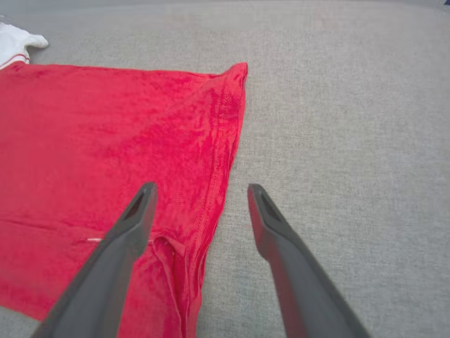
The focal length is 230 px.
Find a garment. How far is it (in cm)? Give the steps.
Pixel: (81, 140)
Edges: (37, 319), (77, 66)
Apparent size = √((77 − 37)² + (319 − 66)²) = 256 px
True size ≈ 26.1 cm
Distance from the camera = focal length × true size / apparent size = 230 × 26.1 / 256 = 23.4 cm
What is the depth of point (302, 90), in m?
0.226
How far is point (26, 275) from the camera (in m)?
0.185
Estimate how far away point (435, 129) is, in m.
0.195
